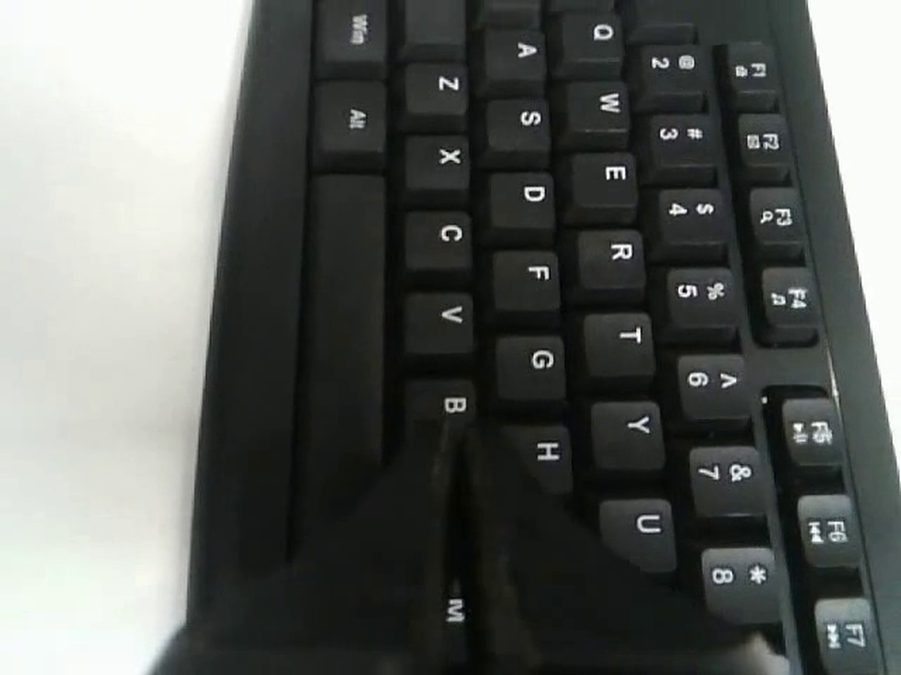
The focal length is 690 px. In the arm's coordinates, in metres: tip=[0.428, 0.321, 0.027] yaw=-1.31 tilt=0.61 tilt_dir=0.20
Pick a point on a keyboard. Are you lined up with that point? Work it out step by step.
Keyboard: pixel (535, 197)
Going straight down, the gripper lands at: (452, 501)
Offset right in the image ≈ 0.019 m
Offset up in the image ≈ 0.066 m
Image right, in the arm's axes = (cos(yaw), sin(yaw)) = (cos(-1.31), sin(-1.31)) = (0.258, -0.966)
Image up, in the arm's axes = (-sin(yaw), cos(yaw)) = (0.966, 0.258)
Move = offset right × image right + offset up × image up = 0.019 × (0.258, -0.966) + 0.066 × (0.966, 0.258) = (0.069, -0.001) m
New position = tip + move = (0.428, 0.321) + (0.069, -0.001) = (0.497, 0.320) m
Distance to move = √(0.069² + (-0.001)²) = 0.069 m
Lined up (within 0.02 m)? 0.069 ≥ 0.02, so no
